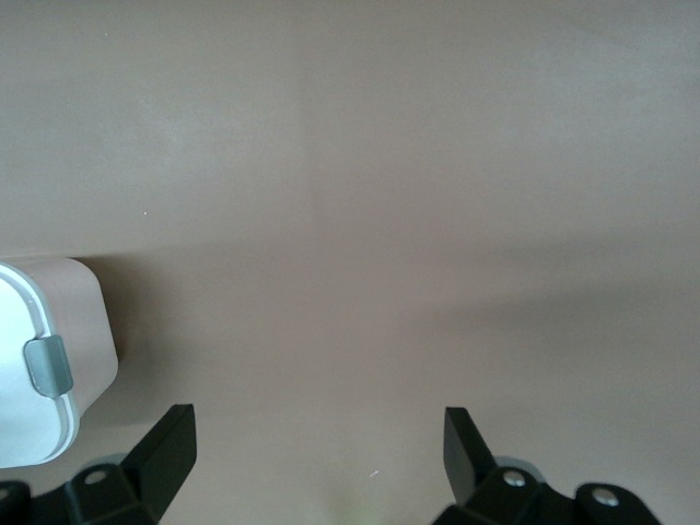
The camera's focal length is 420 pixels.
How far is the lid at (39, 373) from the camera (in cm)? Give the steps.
Physical size ≈ 19.4 cm
Edges: (39, 289), (39, 463)
Size in the image = 463 − 289 = 174 px
Depth = focal length × physical size ÷ size in the image = 420 × 19.4 ÷ 174 = 46.8 cm
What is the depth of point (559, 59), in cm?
50.7
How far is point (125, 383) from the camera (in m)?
0.62
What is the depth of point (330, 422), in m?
0.62
